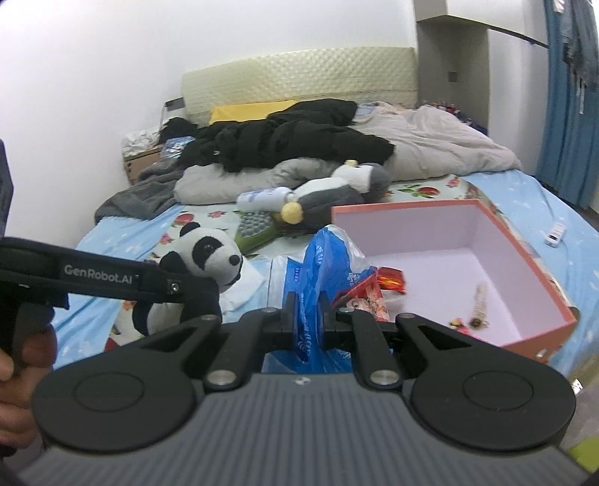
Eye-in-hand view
Query: Where in the image do you see the orange box, and how far from the camera (in m)?
Result: (503, 229), 0.40 metres
Query: Pixel (227, 247) and pixel (194, 357): distance? Report lengths in m.
Result: 0.13 metres
Query: How far from the camera would you say pixel (441, 23) is? Report lengths in m.
Result: 1.43 metres
